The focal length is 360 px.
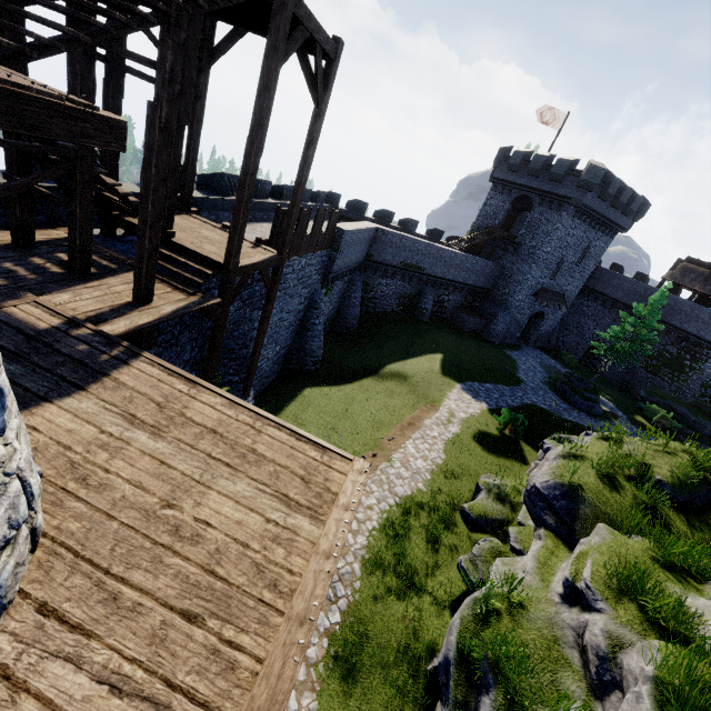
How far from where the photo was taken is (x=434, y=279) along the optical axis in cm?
3306

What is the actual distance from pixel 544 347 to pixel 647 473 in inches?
1376

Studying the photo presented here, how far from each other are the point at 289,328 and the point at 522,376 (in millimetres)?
20245

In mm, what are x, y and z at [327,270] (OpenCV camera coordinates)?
(-1682, -5046, 21109)

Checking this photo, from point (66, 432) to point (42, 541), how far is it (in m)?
1.42

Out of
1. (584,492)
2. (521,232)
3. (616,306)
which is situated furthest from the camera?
(616,306)

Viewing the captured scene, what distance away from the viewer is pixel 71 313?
21.2 feet

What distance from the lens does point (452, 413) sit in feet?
65.6

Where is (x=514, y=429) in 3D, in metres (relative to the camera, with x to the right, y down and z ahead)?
(9.28, 4.30, 20.69)

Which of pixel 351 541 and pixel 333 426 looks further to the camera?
pixel 333 426

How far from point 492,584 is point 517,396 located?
66.0ft

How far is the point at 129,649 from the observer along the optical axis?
9.32 feet

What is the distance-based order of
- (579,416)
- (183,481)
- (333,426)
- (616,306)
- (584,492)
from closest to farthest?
(183,481), (584,492), (333,426), (579,416), (616,306)

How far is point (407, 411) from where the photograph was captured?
66.1ft

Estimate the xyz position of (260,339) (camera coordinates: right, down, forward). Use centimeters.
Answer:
(-355, -60, 1327)

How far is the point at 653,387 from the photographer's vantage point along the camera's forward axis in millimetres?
37250

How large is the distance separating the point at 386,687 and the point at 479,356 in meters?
25.4

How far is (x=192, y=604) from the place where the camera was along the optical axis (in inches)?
128

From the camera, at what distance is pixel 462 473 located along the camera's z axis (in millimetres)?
15508

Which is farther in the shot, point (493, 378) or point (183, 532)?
point (493, 378)

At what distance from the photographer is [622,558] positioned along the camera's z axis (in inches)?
292

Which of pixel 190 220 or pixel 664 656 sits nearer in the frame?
pixel 664 656

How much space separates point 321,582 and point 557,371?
36.9 metres
